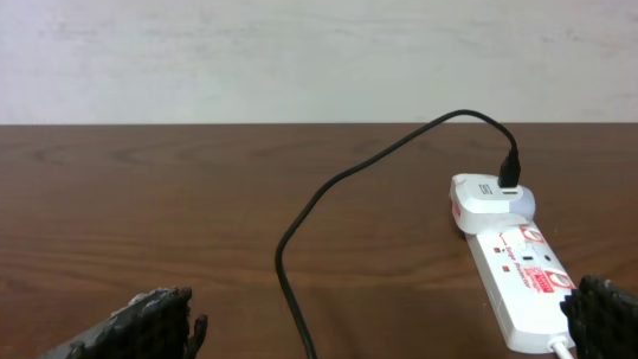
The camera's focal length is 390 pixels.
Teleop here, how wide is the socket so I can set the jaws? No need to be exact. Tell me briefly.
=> Around 7 centimetres across.
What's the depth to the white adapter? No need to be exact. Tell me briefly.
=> Around 34 centimetres.
